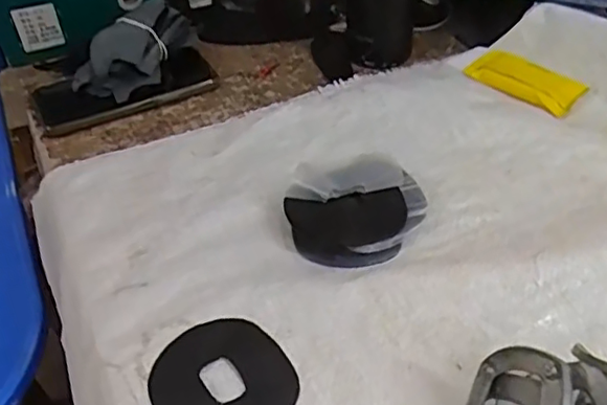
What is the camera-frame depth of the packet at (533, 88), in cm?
56.4
